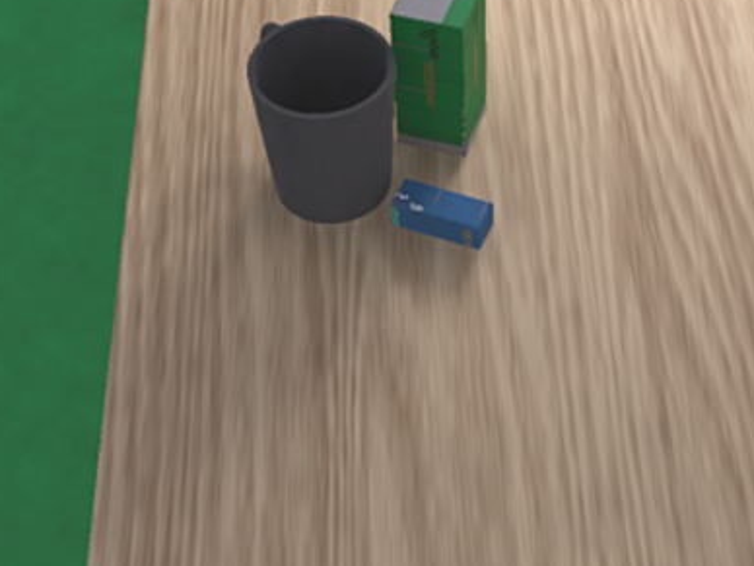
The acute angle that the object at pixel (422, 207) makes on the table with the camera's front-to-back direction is 62°.
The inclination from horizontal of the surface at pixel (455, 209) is 1°.
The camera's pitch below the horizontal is 51°.
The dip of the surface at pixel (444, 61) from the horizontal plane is 90°.
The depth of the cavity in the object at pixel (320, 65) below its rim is 93 millimeters.
